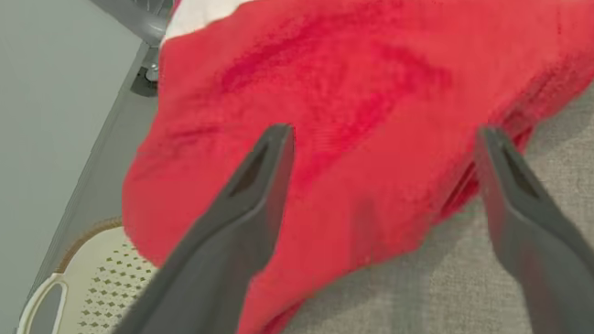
Of the white perforated basket at 86,313 and the spot at 251,217, the one nearer the lens is the spot at 251,217.
As the crow flies, the spot at 251,217 to the white perforated basket at 86,313 is 62.6 cm.
From the lens, the spot at 360,59 is about 19.2 cm away.
The front-to-back separation from the spot at 189,304 back to the spot at 59,220 is 64.7 cm.
Looking through the camera, the spot at 71,288 is about 61.3 cm away.
The estimated depth of the spot at 486,77 from the camera is 16.2 cm.
